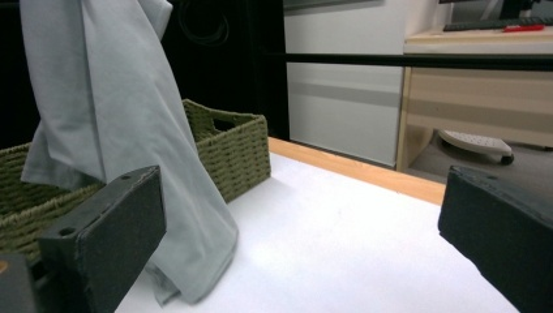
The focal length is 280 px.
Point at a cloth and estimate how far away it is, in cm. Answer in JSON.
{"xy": [131, 131], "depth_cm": 28.9}
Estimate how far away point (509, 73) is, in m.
1.104
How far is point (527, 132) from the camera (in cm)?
113.7
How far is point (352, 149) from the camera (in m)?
1.709
